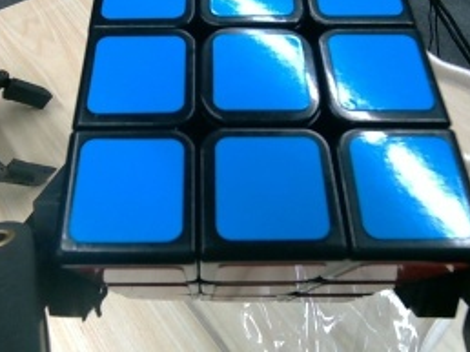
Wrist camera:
Ignore everything else; how wide is the cube seen at <255, 110>?
roughly 0.8in
